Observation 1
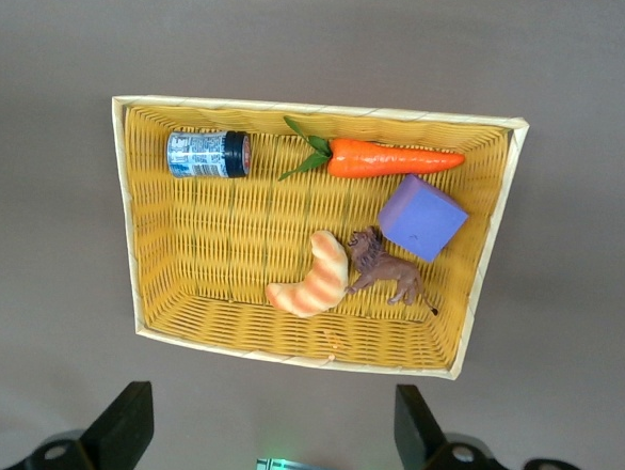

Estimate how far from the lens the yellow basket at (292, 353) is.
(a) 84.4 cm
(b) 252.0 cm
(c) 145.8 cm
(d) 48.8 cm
(d)
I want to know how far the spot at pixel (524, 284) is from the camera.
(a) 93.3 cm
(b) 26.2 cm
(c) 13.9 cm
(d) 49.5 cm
(d)
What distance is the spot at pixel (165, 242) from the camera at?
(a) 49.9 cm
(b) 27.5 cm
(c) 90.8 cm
(a)
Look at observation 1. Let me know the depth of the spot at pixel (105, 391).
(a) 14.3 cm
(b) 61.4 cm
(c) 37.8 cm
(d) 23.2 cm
(b)
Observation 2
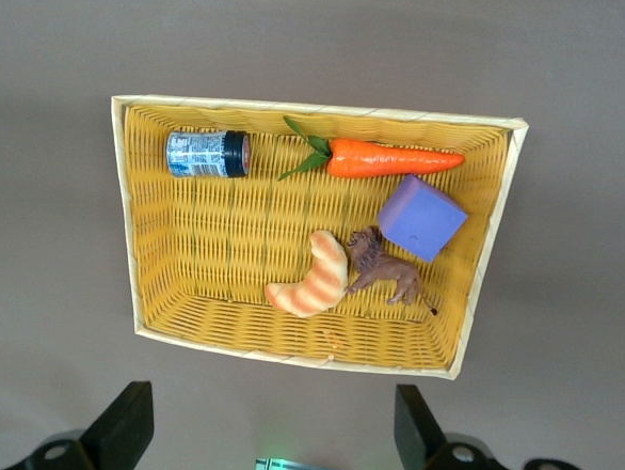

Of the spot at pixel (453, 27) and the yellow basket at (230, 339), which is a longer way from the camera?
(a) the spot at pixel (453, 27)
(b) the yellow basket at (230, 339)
(b)
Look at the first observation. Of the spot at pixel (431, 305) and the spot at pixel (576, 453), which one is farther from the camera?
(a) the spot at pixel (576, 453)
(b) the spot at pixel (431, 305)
(a)
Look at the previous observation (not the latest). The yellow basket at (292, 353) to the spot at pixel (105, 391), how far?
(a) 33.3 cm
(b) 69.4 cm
(a)
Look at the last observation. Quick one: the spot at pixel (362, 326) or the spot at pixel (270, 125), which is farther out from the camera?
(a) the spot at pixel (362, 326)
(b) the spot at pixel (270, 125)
(a)
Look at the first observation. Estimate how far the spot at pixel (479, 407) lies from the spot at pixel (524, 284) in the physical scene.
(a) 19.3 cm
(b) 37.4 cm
(a)
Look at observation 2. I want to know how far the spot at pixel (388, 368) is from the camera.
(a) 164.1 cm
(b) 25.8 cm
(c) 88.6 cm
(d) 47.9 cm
(d)
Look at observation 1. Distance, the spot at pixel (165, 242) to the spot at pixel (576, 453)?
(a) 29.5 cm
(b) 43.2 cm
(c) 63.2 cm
(c)
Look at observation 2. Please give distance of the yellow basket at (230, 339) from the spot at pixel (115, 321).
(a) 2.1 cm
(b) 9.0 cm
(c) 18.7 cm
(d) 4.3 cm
(c)
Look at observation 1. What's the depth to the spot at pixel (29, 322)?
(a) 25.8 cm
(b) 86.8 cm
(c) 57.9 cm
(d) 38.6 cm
(c)
